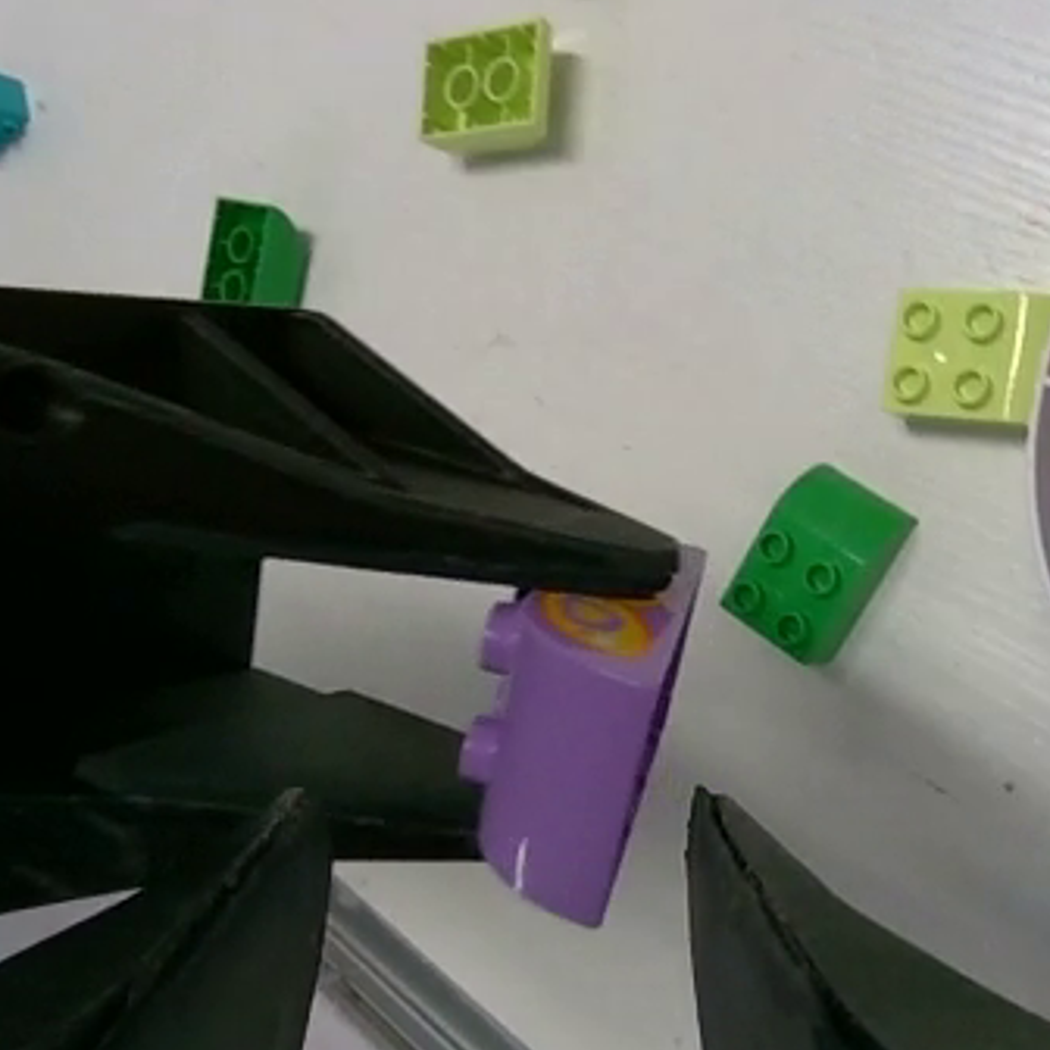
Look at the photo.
Suppose a laser rangefinder on the camera measures both. Which reflection returns sooner, the dark green lego @ (832, 535) or the purple lego @ (564, 748)? Answer: the purple lego
Dragging both straight at the camera, does the dark green lego @ (832, 535) reach it after the purple lego @ (564, 748)? Answer: yes
Would moving the gripper leftward in the image take it from the purple lego @ (564, 748) toward the dark green lego @ (832, 535)? Answer: no
Would the purple lego @ (564, 748) have a bigger row number than the dark green lego @ (832, 535) in an image array where row 0 is the top? Answer: yes
With x set to the dark green lego @ (832, 535)'s center column, would img[:, x:] contain the purple lego @ (564, 748)'s center? Answer: no
